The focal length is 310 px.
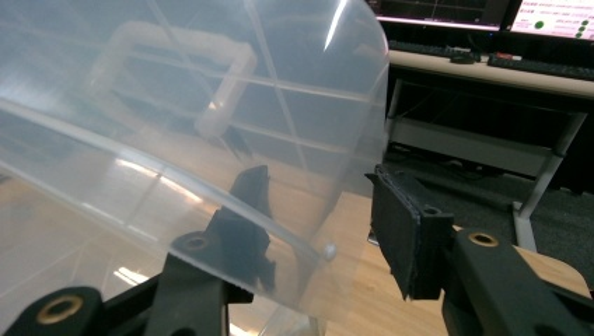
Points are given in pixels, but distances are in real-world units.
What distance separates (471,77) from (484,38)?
1.793 feet

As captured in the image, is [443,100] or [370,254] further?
[443,100]

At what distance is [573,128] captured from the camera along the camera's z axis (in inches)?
51.68

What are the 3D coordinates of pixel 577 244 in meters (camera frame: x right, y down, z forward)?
(1.327, 0.360, 1.428)

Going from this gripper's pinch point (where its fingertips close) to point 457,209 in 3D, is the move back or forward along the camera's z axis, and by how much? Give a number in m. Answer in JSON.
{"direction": "forward", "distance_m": 1.486}

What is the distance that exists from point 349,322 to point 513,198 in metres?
1.83

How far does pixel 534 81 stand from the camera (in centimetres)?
97.5

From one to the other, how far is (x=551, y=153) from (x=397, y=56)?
0.87 m

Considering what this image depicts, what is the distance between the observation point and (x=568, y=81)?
99.6 cm

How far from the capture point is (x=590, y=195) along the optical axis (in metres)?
1.79

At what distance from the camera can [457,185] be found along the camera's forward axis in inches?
70.60

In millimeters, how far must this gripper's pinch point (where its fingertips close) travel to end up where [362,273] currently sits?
295

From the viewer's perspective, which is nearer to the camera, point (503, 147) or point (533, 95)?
point (533, 95)

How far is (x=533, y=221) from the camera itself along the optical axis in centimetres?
154.8

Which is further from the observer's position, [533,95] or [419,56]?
[419,56]

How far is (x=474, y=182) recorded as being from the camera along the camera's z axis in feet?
6.01

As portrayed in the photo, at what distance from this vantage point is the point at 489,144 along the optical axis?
1.49 meters

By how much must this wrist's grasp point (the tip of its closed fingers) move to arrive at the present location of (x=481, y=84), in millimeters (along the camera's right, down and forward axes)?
(596, -280, 878)

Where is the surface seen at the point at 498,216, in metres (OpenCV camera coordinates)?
(1.042, 0.250, 1.564)

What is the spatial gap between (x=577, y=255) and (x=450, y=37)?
45.55 inches

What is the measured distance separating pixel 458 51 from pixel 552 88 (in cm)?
48.6

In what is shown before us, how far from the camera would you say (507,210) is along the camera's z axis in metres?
1.61

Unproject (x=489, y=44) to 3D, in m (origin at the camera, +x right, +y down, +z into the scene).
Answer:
(0.876, -0.563, 1.371)

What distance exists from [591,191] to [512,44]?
43.25 inches

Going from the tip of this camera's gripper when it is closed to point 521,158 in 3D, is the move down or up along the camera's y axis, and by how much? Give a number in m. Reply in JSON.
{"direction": "up", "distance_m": 0.050}

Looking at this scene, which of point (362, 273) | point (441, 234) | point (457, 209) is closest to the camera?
point (441, 234)

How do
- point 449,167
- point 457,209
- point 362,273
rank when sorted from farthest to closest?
point 449,167, point 457,209, point 362,273
